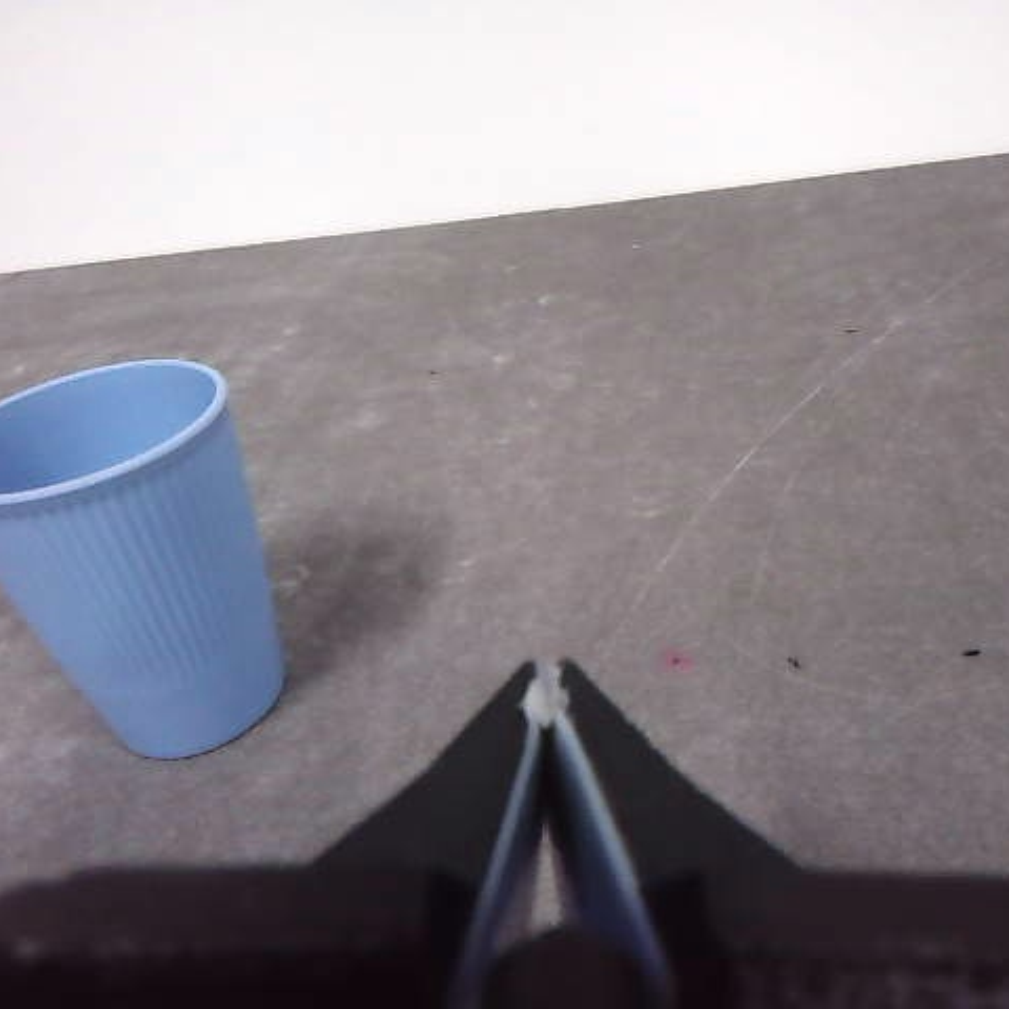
At full length, the cup measures close to 12.0 centimetres.
